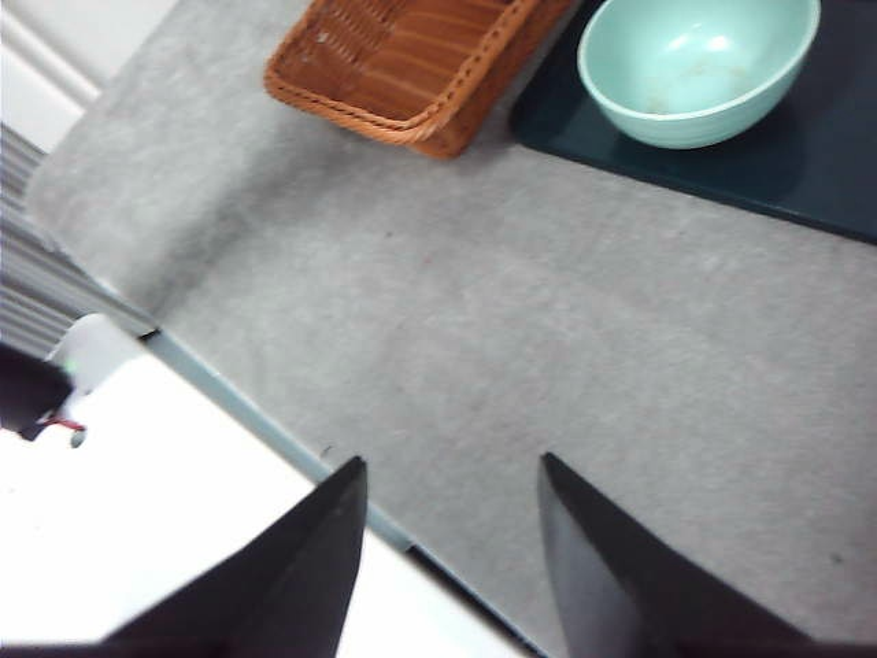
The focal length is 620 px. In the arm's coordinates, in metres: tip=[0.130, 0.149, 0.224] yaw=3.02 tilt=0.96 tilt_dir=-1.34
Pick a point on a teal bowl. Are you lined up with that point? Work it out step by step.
Teal bowl: pixel (683, 74)
Spot straight below the gripper: (643, 590)
Error right in the image ≈ 0.068 m
Error up in the image ≈ 0.295 m
Image right, in the arm's axes = (cos(yaw), sin(yaw)) = (cos(3.02), sin(3.02)) = (-0.993, 0.121)
Image up, in the arm's axes = (-sin(yaw), cos(yaw)) = (-0.121, -0.993)
Move = error right × image right + error up × image up = 0.068 × (-0.993, 0.121) + 0.295 × (-0.121, -0.993) = (-0.103, -0.285) m
Goal = tip + move = (0.130, 0.149) + (-0.103, -0.285) = (0.027, -0.136) m
Length of the move = √((-0.103)² + (-0.285)²) = 0.303 m
Lined up (within 0.02 m)? 0.303 ≥ 0.02, so no
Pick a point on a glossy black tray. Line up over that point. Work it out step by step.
Glossy black tray: pixel (802, 167)
Spot straight below the gripper: (643, 590)
Error right in the image ≈ 0.114 m
Error up in the image ≈ 0.207 m
Image right, in the arm's axes = (cos(yaw), sin(yaw)) = (cos(3.02), sin(3.02)) = (-0.993, 0.121)
Image up, in the arm's axes = (-sin(yaw), cos(yaw)) = (-0.121, -0.993)
Move = error right × image right + error up × image up = 0.114 × (-0.993, 0.121) + 0.207 × (-0.121, -0.993) = (-0.138, -0.192) m
Goal = tip + move = (0.130, 0.149) + (-0.138, -0.192) = (-0.008, -0.043) m
Length of the move = √((-0.138)² + (-0.192)²) = 0.236 m
Lined up before moving (within 0.02 m)? 0.236 ≥ 0.02, so no
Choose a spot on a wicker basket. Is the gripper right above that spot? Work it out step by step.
Wicker basket: pixel (413, 74)
Spot straight below the gripper: (643, 590)
Error right in the image ≈ -0.122 m
Error up in the image ≈ 0.380 m
Image right, in the arm's axes = (cos(yaw), sin(yaw)) = (cos(3.02), sin(3.02)) = (-0.993, 0.121)
Image up, in the arm's axes = (-sin(yaw), cos(yaw)) = (-0.121, -0.993)
Move = error right × image right + error up × image up = -0.122 × (-0.993, 0.121) + 0.380 × (-0.121, -0.993) = (0.075, -0.392) m
Goal = tip + move = (0.130, 0.149) + (0.075, -0.392) = (0.205, -0.243) m
Length of the move = √(0.075² + (-0.392)²) = 0.399 m
Lined up (within 0.02 m)? 0.399 ≥ 0.02, so no
